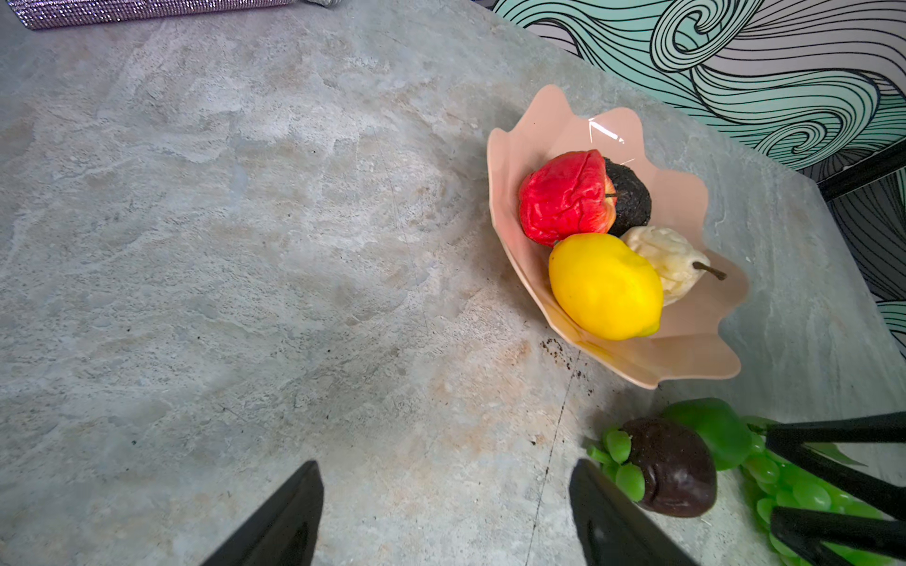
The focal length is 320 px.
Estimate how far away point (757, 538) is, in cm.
26.7
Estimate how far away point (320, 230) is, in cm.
22.9
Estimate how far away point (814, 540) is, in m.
0.144
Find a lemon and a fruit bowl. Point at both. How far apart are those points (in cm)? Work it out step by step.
Lemon: pixel (605, 281), depth ≈ 21.6 cm
Fruit bowl: pixel (684, 352), depth ≈ 25.3 cm
Gap across the image ≈ 9.7 cm
Depth gap = 25.3 - 21.6 = 3.7 cm
Total distance = sqrt(gap across the image^2 + depth gap^2) = sqrt(9.7^2 + 3.7^2) = 10.4 cm
